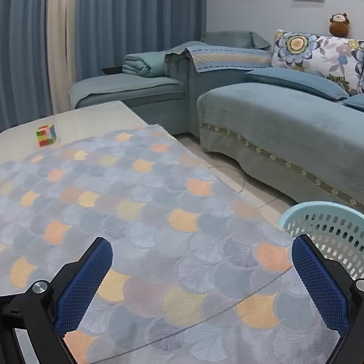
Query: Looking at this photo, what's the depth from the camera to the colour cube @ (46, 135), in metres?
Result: The colour cube @ (46, 135) sits about 0.648 m away.
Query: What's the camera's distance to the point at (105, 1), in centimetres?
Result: It's about 161.5 cm away.
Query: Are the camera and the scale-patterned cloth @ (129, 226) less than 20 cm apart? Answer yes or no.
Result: No
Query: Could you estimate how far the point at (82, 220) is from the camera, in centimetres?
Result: 34.9 cm, roughly.
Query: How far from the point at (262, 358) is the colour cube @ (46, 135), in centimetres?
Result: Approximately 78.5 cm.
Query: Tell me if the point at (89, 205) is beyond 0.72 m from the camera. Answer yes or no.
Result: No
